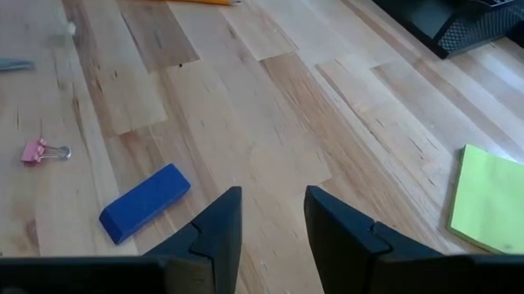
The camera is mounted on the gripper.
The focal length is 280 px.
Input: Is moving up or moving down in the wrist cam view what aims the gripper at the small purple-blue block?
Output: Down
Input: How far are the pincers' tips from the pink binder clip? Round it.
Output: Approximately 15 centimetres
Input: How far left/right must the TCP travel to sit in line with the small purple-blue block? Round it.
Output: 8 centimetres left
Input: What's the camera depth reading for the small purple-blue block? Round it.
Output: Approximately 15 centimetres
